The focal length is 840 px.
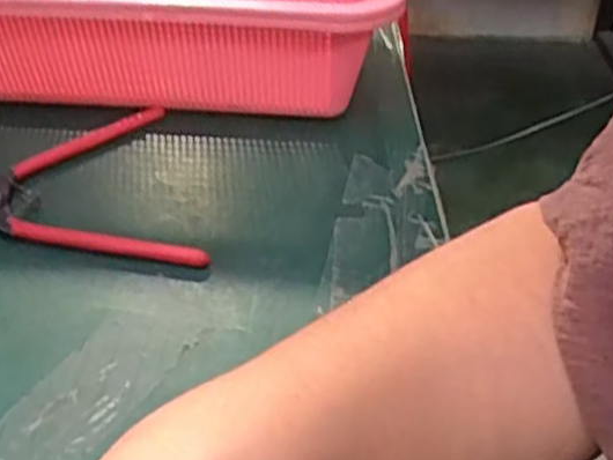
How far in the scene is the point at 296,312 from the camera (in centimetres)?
38.6

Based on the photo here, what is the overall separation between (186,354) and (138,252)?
0.069 meters

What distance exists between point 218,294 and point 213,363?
0.142ft

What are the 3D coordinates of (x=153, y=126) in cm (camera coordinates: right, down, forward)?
(-9.2, -6.2, 50.2)

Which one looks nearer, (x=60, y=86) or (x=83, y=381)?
(x=83, y=381)

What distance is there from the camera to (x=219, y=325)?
14.82 inches

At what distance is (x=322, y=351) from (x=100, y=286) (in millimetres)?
171

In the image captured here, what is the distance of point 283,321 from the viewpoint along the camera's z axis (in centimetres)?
38.0

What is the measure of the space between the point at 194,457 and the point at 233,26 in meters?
0.287

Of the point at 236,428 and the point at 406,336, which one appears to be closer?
the point at 236,428

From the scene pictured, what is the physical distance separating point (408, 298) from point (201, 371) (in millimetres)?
113

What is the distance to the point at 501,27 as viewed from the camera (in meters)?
2.365

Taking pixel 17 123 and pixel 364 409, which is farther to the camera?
pixel 17 123

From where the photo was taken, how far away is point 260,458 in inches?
8.59

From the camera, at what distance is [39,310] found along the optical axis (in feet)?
1.250

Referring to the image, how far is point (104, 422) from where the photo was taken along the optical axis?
33.2 centimetres

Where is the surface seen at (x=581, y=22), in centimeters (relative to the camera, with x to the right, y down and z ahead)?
(87.3, -66.0, 265.1)

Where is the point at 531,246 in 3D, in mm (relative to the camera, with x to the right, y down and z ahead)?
(80, 6, 300)

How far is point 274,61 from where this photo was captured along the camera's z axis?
466mm

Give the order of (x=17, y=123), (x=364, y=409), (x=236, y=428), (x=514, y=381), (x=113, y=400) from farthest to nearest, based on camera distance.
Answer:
(x=17, y=123) > (x=113, y=400) > (x=514, y=381) > (x=364, y=409) > (x=236, y=428)

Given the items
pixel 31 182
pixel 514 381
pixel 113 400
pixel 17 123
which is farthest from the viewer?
pixel 17 123

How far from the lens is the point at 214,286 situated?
0.396 metres

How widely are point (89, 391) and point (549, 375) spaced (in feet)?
0.599
